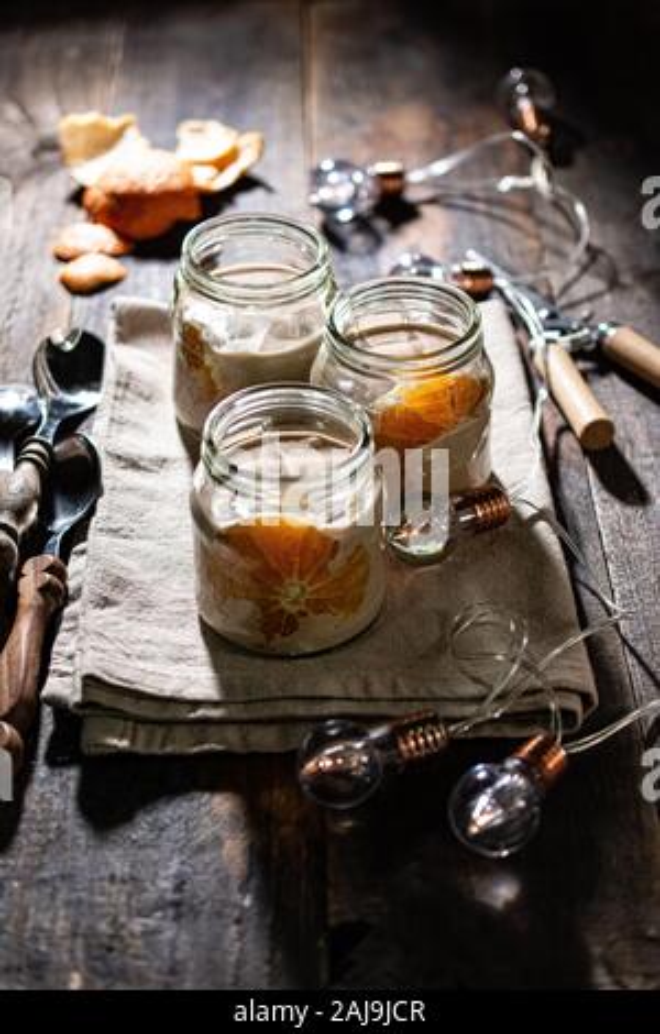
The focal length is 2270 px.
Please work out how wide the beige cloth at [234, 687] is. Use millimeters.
189 millimeters

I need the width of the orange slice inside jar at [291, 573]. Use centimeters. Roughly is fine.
5 centimeters

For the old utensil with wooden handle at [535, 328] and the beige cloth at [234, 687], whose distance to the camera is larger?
the old utensil with wooden handle

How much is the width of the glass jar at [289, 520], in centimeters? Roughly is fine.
7 centimeters

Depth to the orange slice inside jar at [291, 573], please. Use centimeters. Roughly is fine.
81 centimeters

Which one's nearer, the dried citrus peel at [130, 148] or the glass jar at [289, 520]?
the glass jar

